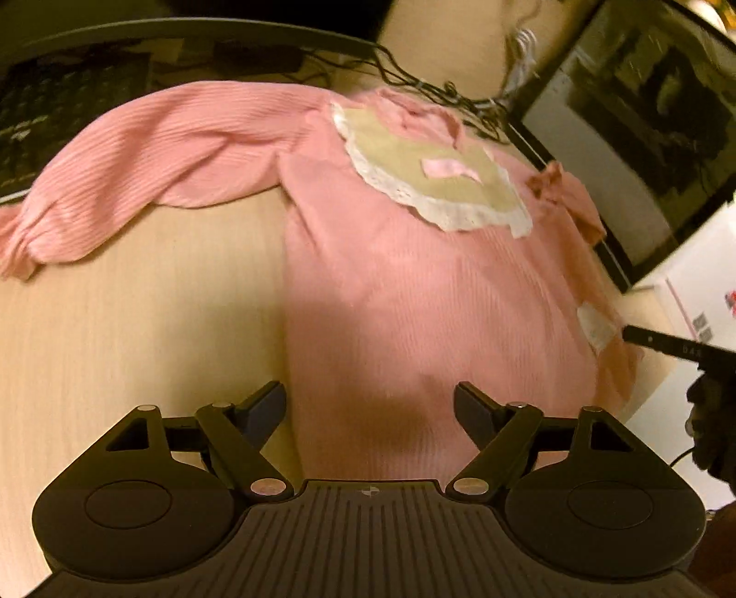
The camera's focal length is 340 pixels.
1. Estimate how far from the lens point [575, 87] is.
424 millimetres
2. Quick check: how far is point [100, 418] from point [146, 152]?
172 millimetres
3. Does point [192, 337] fall at a range of less than 400 millimetres from the camera?
Yep
4. What's the distance to point [100, 418] from the camera position?
130 millimetres
5. How far away does point [646, 451] sit from the point where this was shot?
59 millimetres
6. I'm checking: point [514, 100] further than 270 millimetres from the camera?
Yep
7. Compute the norm of the vector from point [192, 337] to point [514, 100].
669 millimetres
8. distance camera point [518, 526]
47 millimetres
